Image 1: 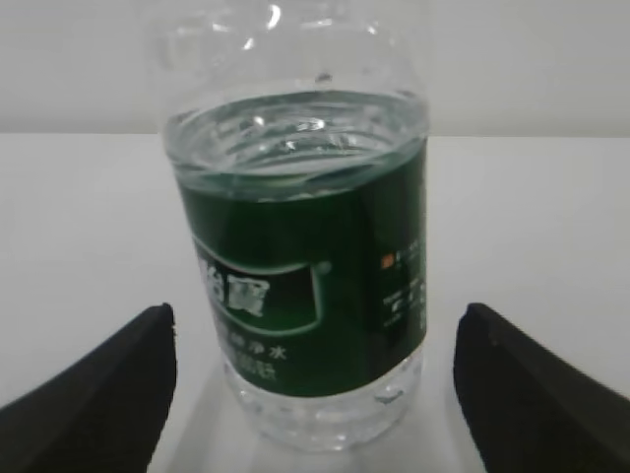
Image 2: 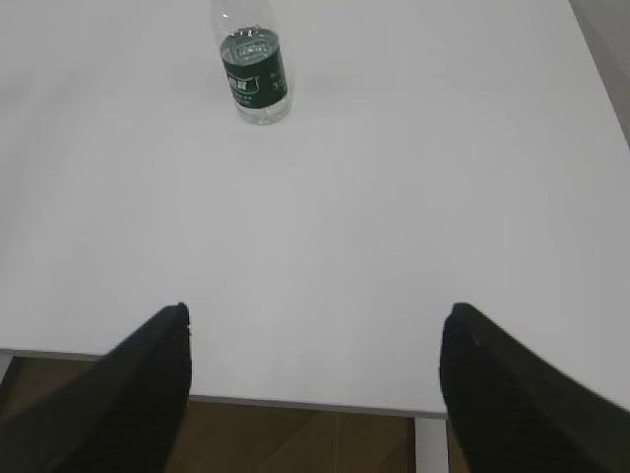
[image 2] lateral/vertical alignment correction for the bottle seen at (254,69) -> Lining the jaws up with the bottle seen at (254,69) requires a translation of 48 millimeters left and 11 millimeters up.
